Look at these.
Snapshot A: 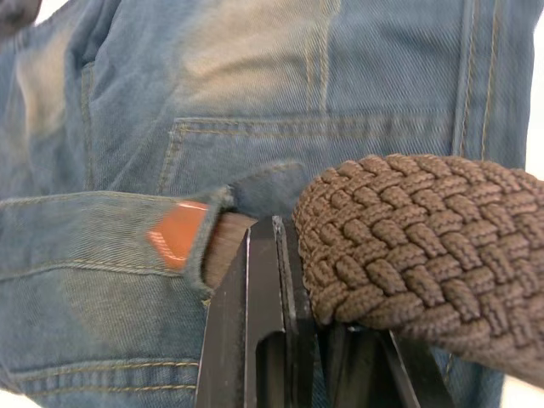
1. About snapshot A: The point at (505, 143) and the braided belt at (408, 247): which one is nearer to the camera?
The braided belt at (408, 247)
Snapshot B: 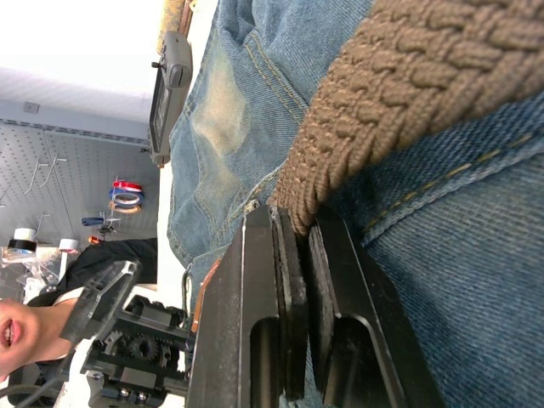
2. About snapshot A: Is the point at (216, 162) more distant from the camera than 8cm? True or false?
True
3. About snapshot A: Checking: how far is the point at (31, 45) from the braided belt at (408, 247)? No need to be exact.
Approx. 39cm
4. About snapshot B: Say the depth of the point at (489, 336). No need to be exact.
Approx. 7cm
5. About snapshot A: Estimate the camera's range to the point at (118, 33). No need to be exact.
Approx. 24cm
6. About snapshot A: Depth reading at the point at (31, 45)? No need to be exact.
Approx. 31cm
